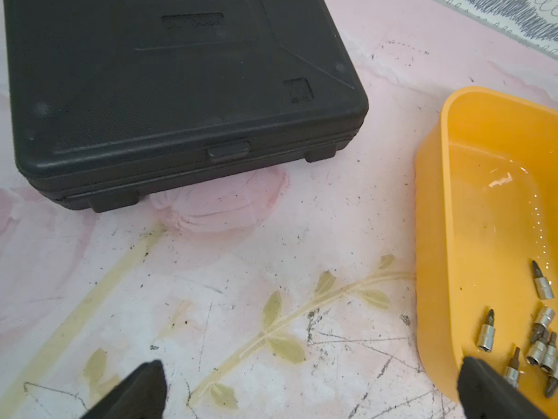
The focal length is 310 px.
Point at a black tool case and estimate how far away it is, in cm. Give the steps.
Pixel: (182, 70)
Endpoints: (9, 75), (346, 53)
Size in the image = √((346 − 9)² + (75 − 53)²) = 338 px
True size ≈ 22.0 cm
Depth = focal length × true size / size in the image = 310 × 22.0 / 338 = 20.2 cm
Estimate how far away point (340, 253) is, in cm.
25.9
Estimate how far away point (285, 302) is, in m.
0.235
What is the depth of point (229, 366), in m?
0.212
